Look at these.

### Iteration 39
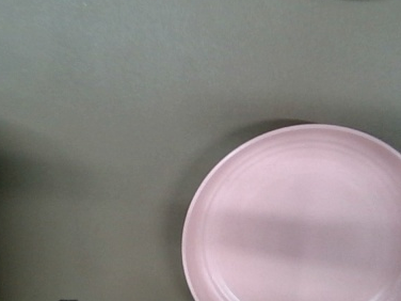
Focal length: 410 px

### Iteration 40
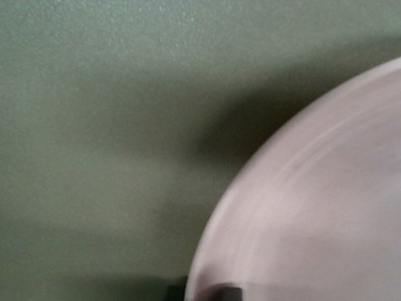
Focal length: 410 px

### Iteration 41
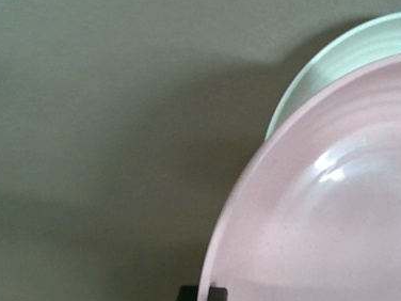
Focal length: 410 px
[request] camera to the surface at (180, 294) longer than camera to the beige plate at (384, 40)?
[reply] nope
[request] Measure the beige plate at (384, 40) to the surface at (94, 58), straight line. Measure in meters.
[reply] approx. 0.17m
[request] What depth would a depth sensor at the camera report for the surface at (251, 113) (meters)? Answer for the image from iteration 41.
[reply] approx. 0.26m
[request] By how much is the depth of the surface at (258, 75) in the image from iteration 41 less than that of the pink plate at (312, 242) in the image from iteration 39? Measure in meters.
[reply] 0.07m
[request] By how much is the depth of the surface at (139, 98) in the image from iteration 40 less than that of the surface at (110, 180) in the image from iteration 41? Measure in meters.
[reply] 0.12m
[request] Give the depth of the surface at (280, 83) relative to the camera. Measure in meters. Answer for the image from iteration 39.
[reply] approx. 0.31m
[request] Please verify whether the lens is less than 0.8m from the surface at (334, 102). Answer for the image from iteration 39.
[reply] yep
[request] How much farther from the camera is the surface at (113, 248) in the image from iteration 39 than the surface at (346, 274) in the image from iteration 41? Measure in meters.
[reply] 0.17m
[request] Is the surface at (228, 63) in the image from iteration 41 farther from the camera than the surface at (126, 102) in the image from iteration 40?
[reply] yep
